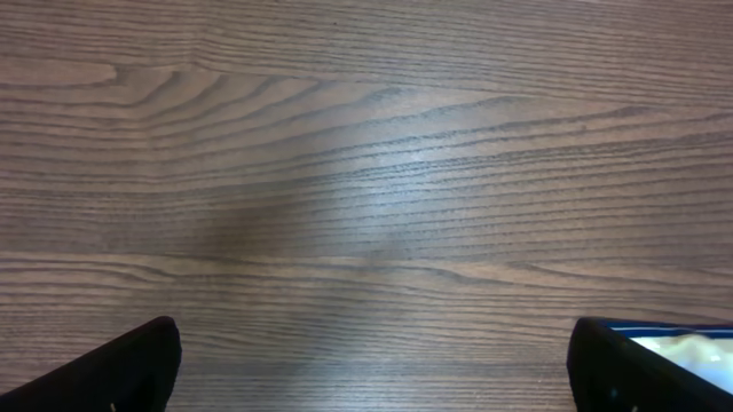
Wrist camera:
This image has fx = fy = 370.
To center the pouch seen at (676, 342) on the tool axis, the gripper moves 23.7cm right and 14.5cm down.
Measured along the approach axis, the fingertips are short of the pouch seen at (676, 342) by 13.7cm.
